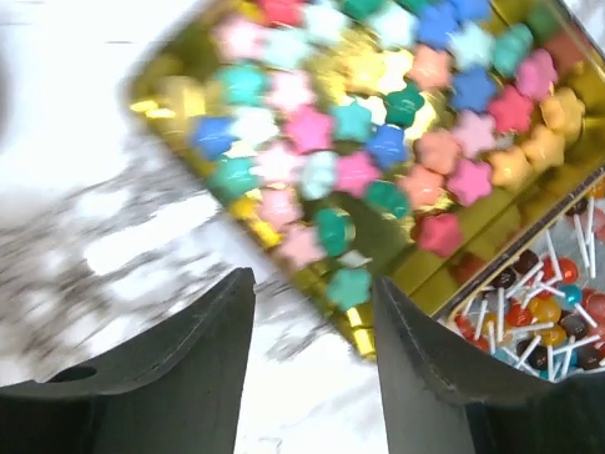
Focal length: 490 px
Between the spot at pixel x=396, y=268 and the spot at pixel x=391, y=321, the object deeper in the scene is the spot at pixel x=396, y=268.
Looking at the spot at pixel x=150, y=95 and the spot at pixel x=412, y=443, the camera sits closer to the spot at pixel x=412, y=443.
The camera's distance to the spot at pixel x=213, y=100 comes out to 0.24 m.
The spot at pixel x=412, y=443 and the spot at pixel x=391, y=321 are 0.03 m apart.
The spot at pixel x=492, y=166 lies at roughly 0.25 m from the camera.
